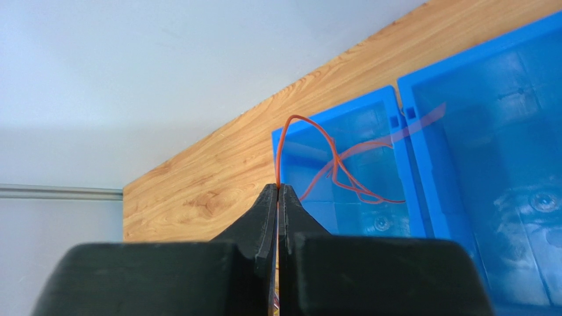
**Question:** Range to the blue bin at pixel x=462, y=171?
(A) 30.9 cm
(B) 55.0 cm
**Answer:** (A) 30.9 cm

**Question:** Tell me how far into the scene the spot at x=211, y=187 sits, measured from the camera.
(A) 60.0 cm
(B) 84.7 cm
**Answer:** (A) 60.0 cm

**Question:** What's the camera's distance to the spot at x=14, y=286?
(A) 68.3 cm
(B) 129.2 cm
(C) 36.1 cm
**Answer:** (A) 68.3 cm

